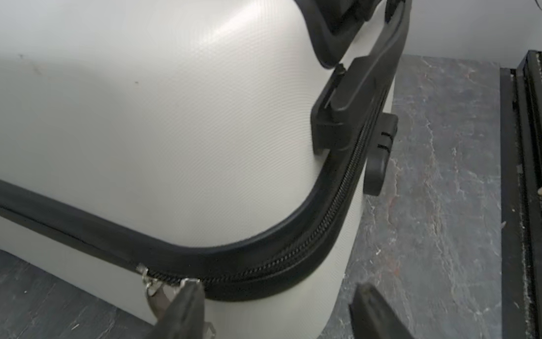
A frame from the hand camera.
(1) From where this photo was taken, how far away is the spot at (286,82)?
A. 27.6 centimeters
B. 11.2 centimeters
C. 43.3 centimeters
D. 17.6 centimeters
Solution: B
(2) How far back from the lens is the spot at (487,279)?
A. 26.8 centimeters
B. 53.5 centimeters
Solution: A
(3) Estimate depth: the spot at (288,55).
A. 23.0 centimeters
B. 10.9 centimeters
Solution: B
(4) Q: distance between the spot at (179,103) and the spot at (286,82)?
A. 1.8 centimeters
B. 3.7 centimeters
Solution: B
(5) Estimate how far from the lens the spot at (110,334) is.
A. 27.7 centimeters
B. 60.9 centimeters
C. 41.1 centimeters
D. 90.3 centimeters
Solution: A
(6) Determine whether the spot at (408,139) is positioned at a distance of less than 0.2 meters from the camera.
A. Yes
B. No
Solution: B
